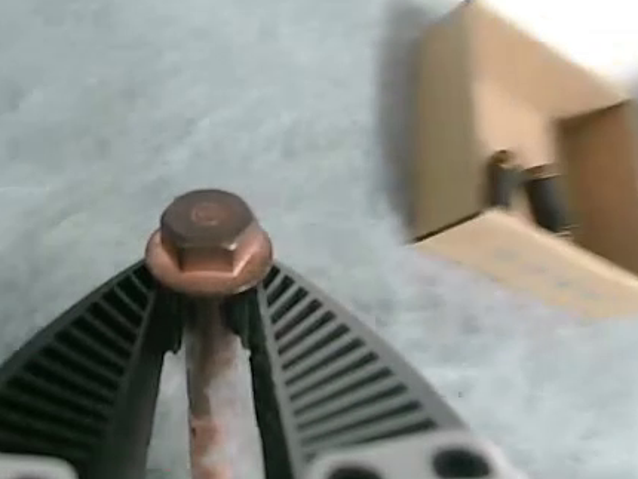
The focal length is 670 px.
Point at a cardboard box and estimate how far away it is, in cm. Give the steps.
Position in the image: (494, 89)
Edge pixels: (542, 43), (542, 298)
Apparent span = 298 - 43 = 255 px
True span ≈ 16.1 cm
Distance from the camera = focal length · true span / apparent span = 670 · 16.1 / 255 = 42.3 cm
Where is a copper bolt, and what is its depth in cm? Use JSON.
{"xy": [211, 249], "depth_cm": 11.3}
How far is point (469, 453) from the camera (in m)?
0.075
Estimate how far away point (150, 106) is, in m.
0.315
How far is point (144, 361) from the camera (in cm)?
10.3
